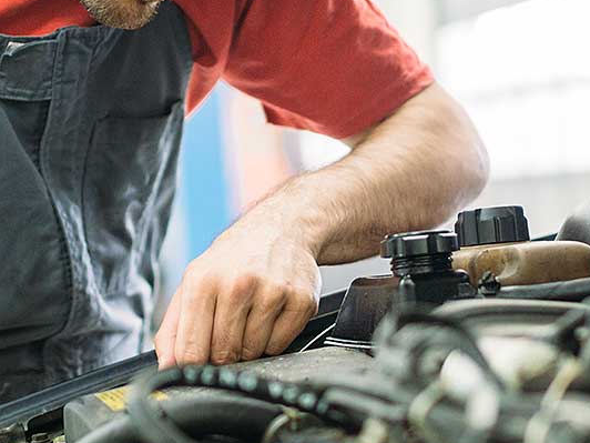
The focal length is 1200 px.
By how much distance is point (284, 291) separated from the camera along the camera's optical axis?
43.9 inches

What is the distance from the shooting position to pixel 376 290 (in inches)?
40.3

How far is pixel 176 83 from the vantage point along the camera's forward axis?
5.41ft

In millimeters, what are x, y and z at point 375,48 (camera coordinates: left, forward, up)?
(-115, 1736, 250)

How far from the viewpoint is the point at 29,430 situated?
3.19ft

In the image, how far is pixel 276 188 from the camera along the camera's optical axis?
1464mm

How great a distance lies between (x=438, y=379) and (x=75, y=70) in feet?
3.32

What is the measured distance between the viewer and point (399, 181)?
158 centimetres

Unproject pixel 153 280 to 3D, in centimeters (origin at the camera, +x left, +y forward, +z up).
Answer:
(22, 187, -9)

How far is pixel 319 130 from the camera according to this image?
182 cm

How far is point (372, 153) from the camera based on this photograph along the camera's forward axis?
1602 mm

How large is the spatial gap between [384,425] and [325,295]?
0.79m

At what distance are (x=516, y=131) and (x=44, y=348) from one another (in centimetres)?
709

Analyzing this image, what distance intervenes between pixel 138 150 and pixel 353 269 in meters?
1.35

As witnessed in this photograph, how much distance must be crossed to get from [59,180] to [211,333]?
512 millimetres

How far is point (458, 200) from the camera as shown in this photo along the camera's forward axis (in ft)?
5.57

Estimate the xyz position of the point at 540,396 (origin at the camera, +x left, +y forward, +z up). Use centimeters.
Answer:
(-11, 54, -8)

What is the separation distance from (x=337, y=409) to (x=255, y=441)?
94mm
